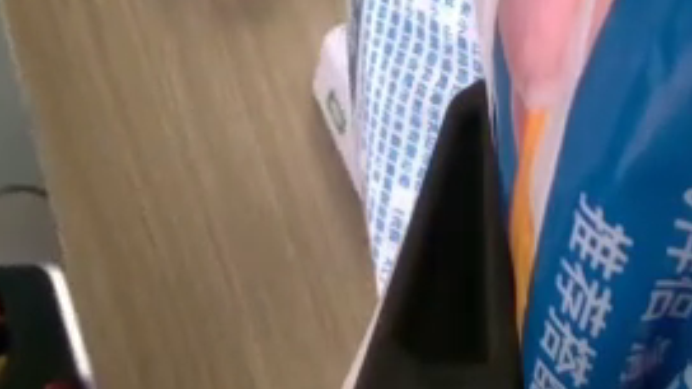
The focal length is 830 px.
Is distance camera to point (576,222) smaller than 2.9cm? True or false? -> false
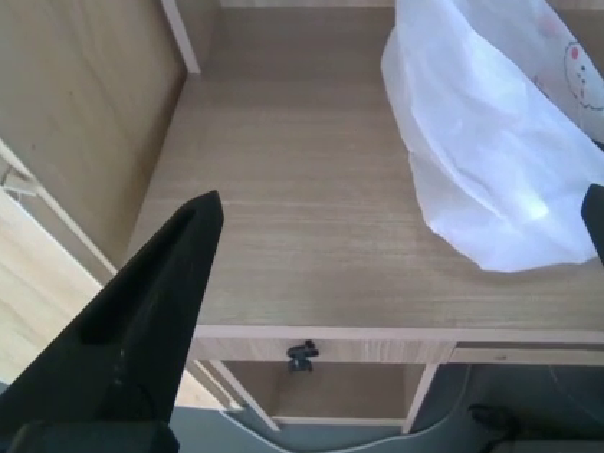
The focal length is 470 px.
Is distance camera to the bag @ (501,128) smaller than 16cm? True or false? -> false
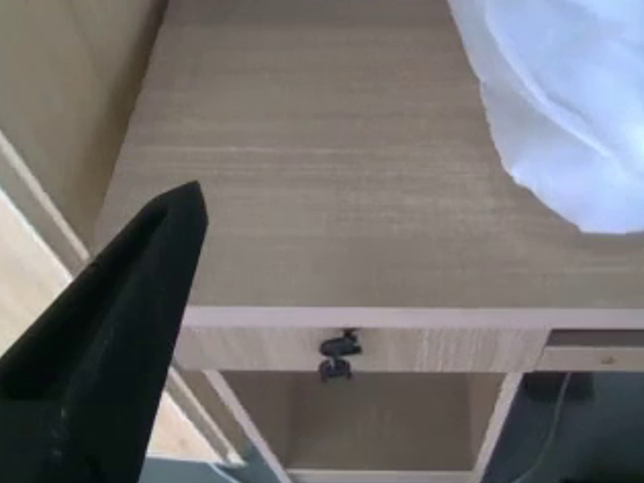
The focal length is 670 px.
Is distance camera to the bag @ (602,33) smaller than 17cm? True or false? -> false
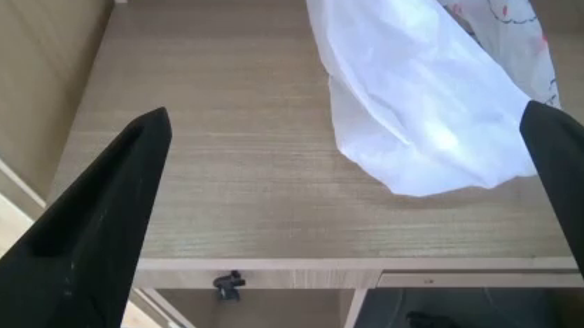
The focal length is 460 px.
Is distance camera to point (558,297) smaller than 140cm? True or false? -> true
